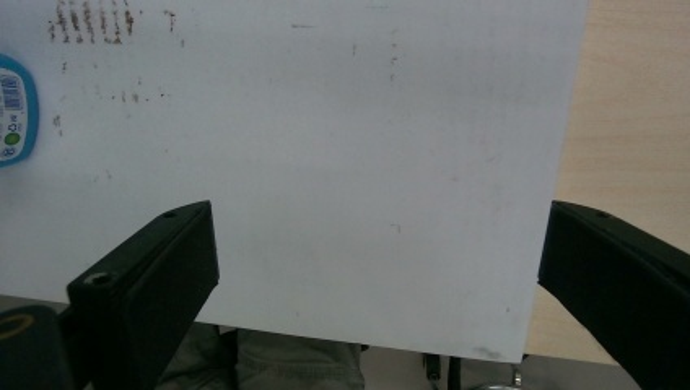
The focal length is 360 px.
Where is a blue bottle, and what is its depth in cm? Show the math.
Location: (18, 86)
Edges: (19, 65), (19, 161)
Apparent size = 161 - 65 = 96 px
Real size ≈ 7.4 cm
Distance = focal length × real size / apparent size = 360 × 7.4 / 96 = 27.8 cm
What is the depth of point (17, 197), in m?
0.302
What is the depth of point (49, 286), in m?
0.315
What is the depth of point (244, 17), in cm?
24.4
